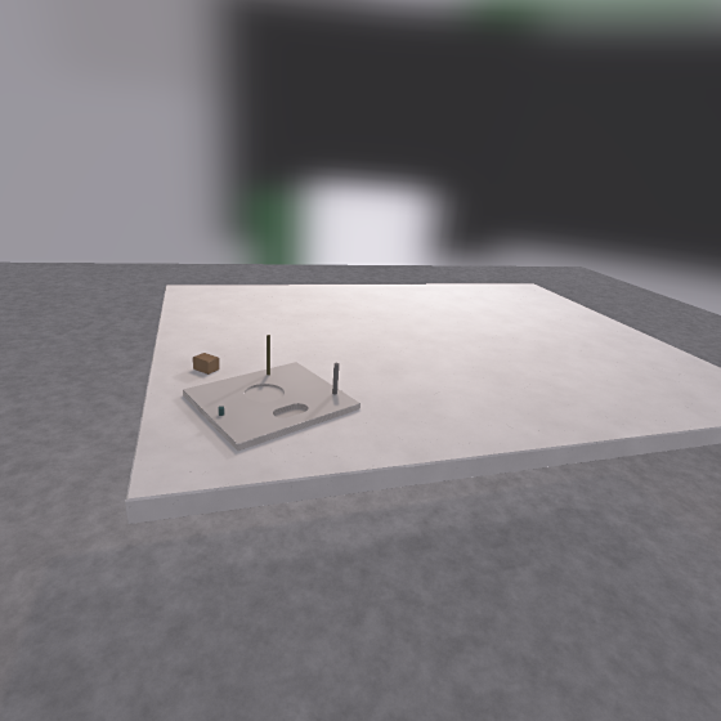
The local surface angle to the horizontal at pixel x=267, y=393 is 1°.
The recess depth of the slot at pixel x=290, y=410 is 0.007 meters.
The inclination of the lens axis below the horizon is 24°.
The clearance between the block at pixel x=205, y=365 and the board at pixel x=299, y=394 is 0.040 meters.
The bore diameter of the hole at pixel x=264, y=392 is 0.053 meters.
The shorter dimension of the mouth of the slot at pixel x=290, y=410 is 0.025 meters.
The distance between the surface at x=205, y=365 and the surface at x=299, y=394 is 0.153 meters.
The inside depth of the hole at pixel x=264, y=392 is 0.004 meters.
